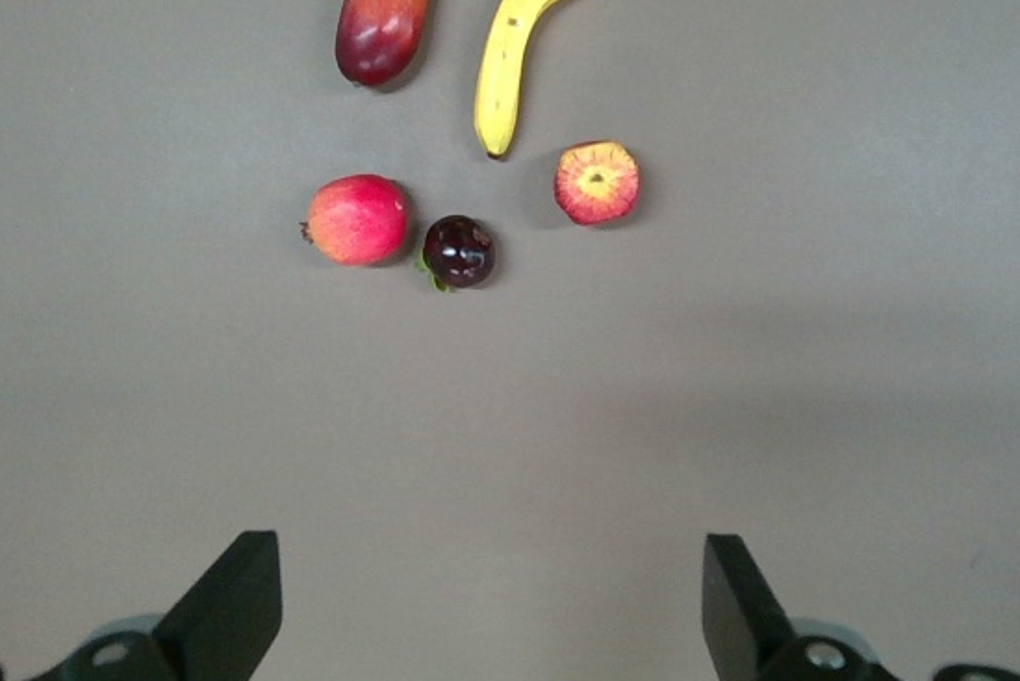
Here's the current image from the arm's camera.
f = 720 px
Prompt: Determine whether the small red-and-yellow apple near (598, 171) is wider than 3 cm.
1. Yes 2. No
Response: 1. Yes

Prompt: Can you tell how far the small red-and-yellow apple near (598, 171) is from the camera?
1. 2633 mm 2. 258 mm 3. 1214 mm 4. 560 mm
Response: 4. 560 mm

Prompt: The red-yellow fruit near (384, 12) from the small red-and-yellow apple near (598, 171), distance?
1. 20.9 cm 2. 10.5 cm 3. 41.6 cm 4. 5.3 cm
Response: 1. 20.9 cm

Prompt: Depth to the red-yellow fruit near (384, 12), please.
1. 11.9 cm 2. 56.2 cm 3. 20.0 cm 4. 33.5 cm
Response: 2. 56.2 cm

